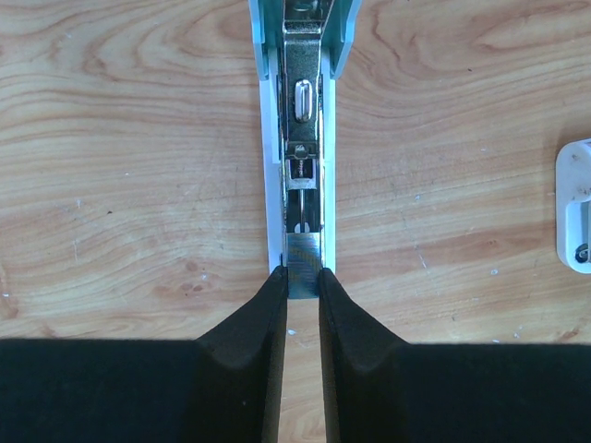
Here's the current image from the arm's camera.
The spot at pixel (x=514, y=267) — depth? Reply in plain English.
Close to 0.192 m.
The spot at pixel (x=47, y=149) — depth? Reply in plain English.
Close to 0.169 m.
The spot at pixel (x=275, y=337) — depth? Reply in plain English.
Close to 0.084 m.
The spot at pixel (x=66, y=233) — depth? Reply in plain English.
Close to 0.179 m.
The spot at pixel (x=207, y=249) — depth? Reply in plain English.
Close to 0.184 m.
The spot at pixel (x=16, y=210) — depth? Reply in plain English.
Close to 0.175 m.
